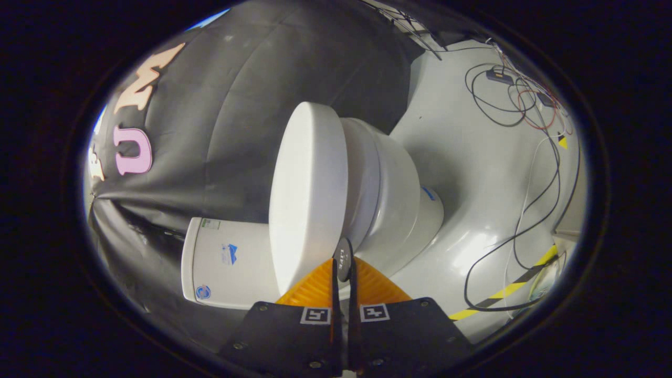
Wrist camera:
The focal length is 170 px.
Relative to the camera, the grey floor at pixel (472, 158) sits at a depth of 0.328m.
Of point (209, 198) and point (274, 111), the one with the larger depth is point (209, 198).
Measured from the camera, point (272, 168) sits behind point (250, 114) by 0.187m.
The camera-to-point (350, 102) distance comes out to 0.547m.
